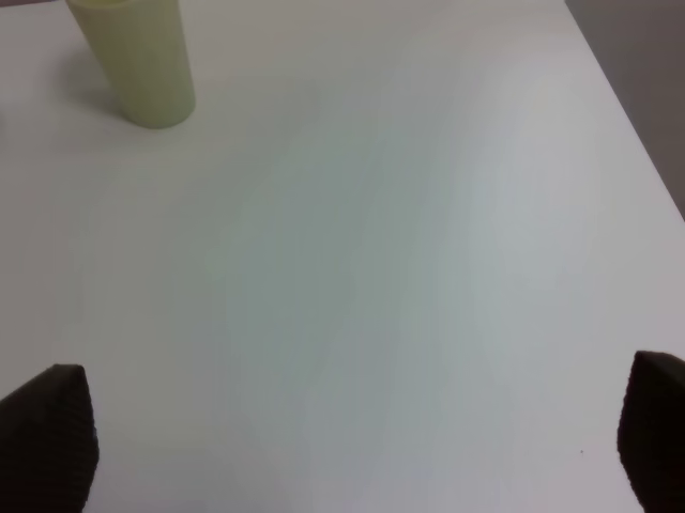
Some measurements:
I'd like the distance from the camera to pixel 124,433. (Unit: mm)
350
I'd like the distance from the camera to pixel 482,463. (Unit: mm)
346
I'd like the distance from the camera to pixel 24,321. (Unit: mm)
391
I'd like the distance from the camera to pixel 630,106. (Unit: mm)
849
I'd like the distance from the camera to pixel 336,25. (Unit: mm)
591
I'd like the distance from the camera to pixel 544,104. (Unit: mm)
531
